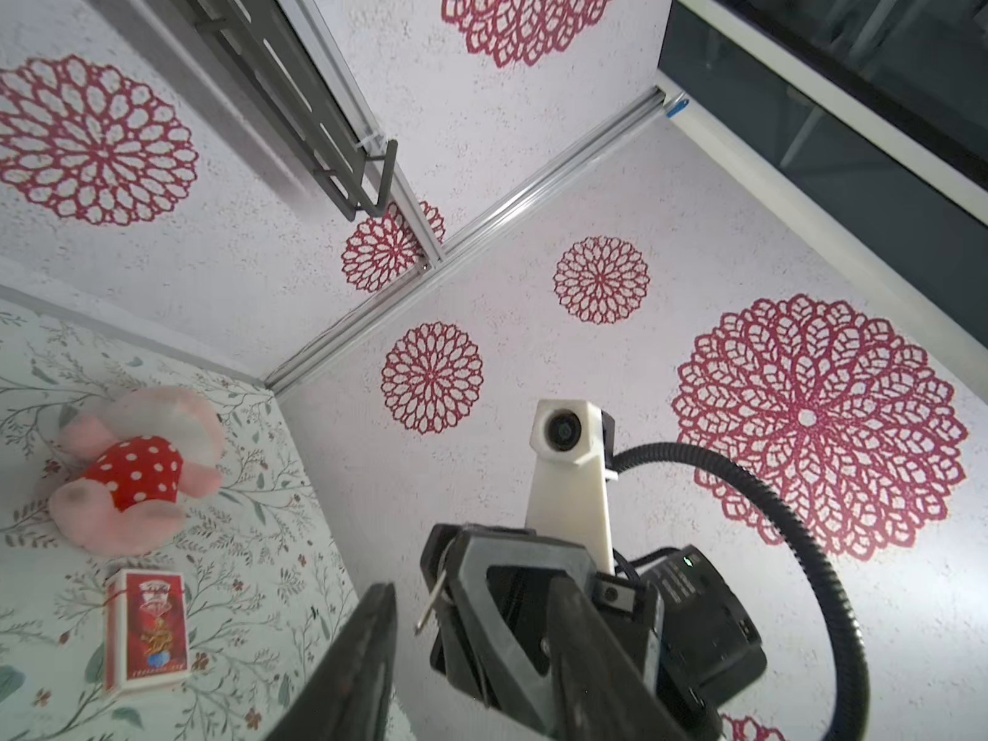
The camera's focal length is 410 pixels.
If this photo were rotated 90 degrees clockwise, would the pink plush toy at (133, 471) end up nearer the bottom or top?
top
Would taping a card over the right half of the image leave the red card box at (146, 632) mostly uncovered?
yes
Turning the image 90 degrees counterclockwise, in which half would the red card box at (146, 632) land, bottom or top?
bottom
